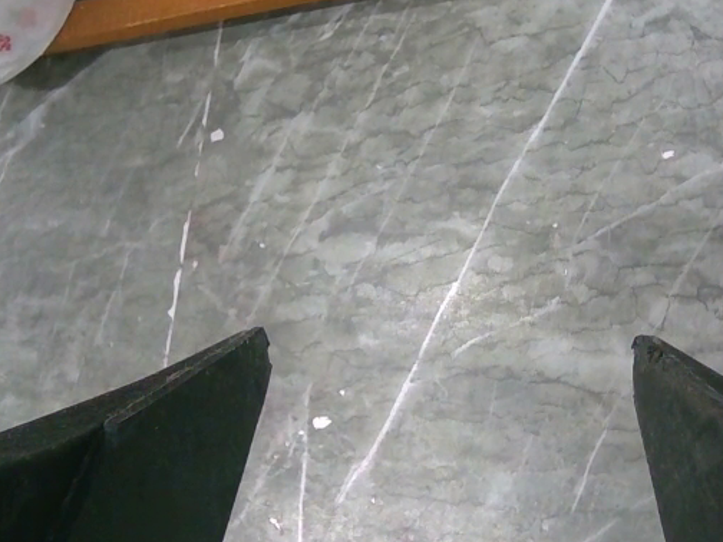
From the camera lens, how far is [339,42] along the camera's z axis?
0.283 metres

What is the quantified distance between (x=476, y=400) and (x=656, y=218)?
0.312ft

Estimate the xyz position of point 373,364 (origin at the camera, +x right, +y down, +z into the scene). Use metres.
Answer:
(0.006, 0.038, 0.255)

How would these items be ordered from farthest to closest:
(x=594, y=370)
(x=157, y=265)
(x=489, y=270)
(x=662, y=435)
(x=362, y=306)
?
(x=157, y=265) → (x=362, y=306) → (x=489, y=270) → (x=594, y=370) → (x=662, y=435)

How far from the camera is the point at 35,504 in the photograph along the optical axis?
0.260ft

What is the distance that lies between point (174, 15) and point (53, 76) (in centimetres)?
10.4

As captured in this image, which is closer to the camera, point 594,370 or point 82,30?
point 594,370

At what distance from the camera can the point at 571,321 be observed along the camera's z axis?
0.221 m

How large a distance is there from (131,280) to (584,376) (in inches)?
8.56

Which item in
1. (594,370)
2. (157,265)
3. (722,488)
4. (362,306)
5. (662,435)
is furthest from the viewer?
(157,265)

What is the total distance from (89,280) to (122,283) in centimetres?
2.1

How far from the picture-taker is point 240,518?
274mm

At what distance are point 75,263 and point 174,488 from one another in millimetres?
254

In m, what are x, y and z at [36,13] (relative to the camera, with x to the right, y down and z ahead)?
(-0.147, -0.119, 0.314)

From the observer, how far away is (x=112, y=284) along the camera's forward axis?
1.063ft

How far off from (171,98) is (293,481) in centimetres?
19.2

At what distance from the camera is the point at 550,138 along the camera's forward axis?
0.233 m

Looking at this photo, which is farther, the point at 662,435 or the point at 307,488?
the point at 307,488

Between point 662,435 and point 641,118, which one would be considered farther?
point 641,118

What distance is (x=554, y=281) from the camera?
225mm

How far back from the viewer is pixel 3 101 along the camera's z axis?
1.239ft

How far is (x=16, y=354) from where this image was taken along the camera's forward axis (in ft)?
1.138

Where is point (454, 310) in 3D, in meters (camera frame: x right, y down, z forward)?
(0.037, 0.015, 0.242)
